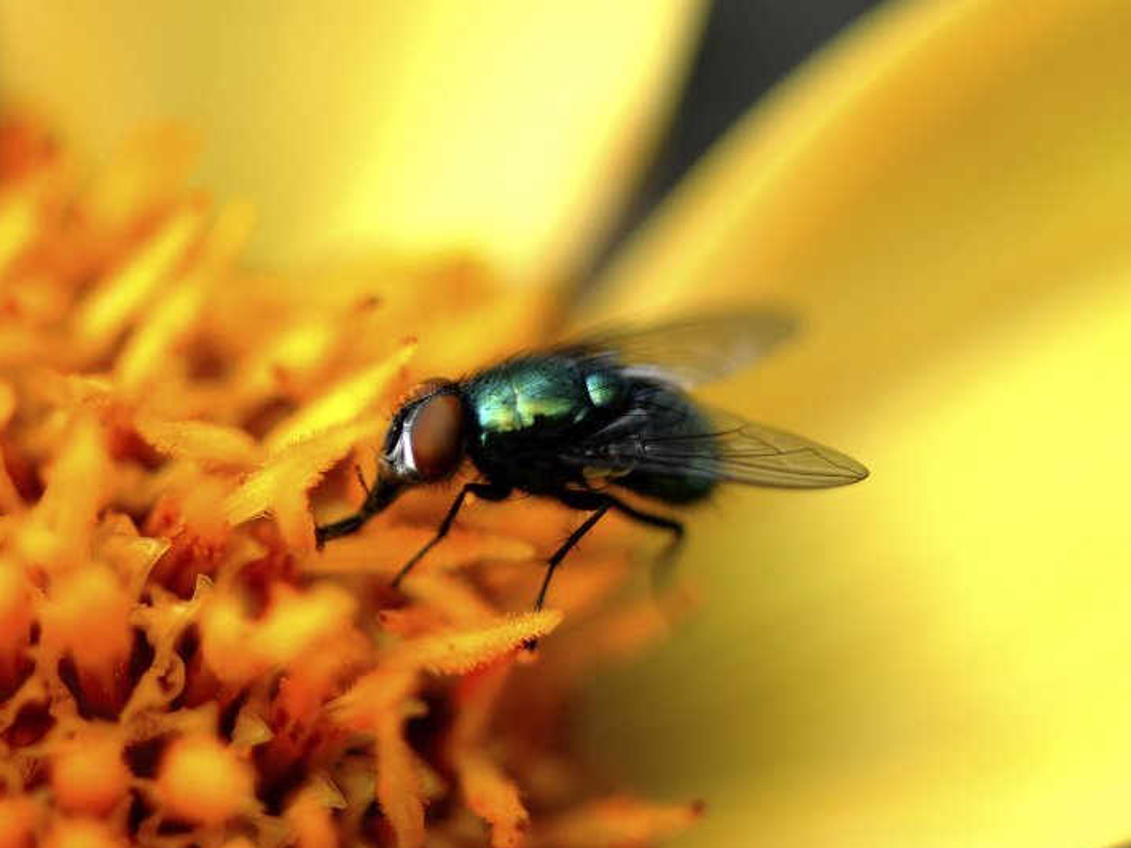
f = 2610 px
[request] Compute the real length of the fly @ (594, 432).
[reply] 11 millimetres
